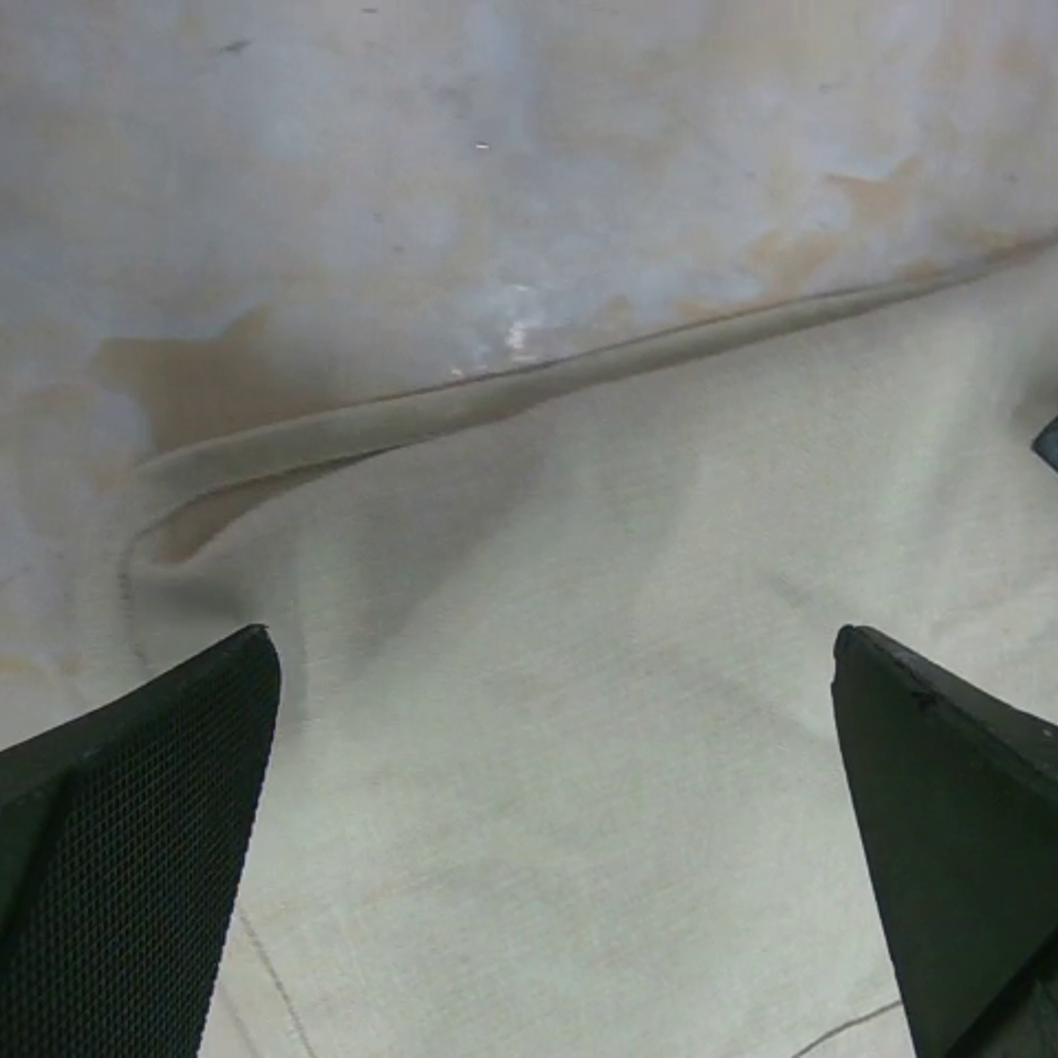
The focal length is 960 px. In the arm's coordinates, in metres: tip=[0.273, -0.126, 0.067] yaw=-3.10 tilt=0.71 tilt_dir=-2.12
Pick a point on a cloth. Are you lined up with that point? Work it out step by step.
Cloth: at (556, 589)
Where the gripper would land, going straight down: (441, 553)
Error right in the picture ≈ 0.026 m
Error up in the picture ≈ -0.013 m
Picture right, in the arm's axes = (cos(yaw), sin(yaw)) = (cos(-3.10), sin(-3.10)) = (-0.999, -0.042)
Picture up, in the arm's axes = (-sin(yaw), cos(yaw)) = (0.042, -0.999)
Move = error right × picture right + error up × picture up = 0.026 × (-0.999, -0.042) + (-0.013) × (0.042, -0.999) = (-0.027, 0.012) m
New position = tip + move = (0.273, -0.126) + (-0.027, 0.012) = (0.246, -0.114) m
Length of the move = √((-0.027)² + 0.012²) = 0.030 m
Lined up (within 0.02 m)? 0.030 ≥ 0.02, so no
